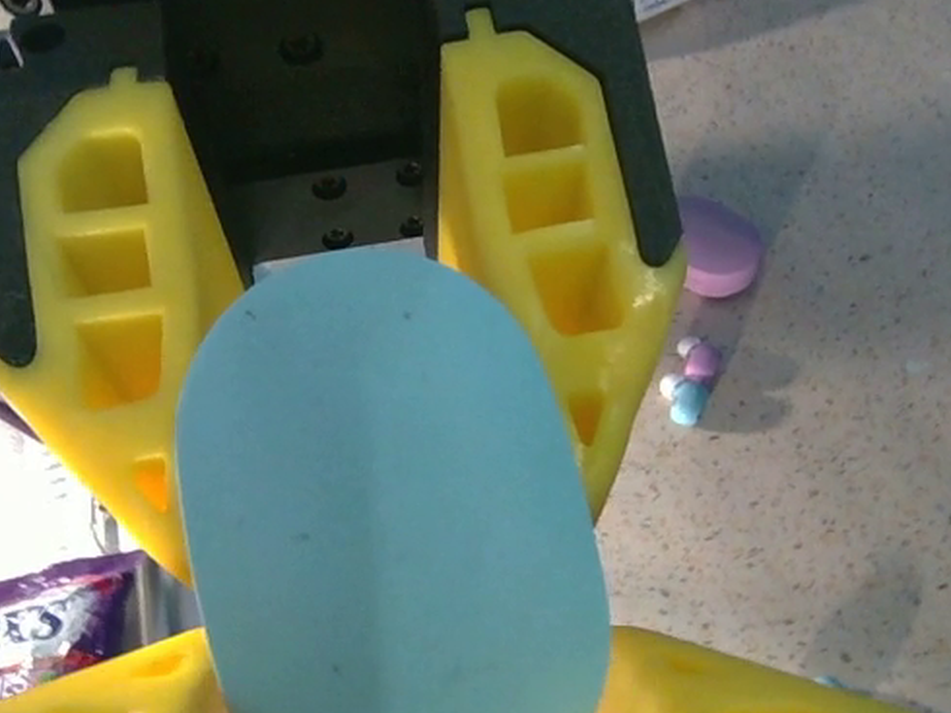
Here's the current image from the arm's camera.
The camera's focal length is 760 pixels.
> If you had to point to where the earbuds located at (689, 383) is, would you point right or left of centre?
Right
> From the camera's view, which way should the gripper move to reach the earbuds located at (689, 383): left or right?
Right
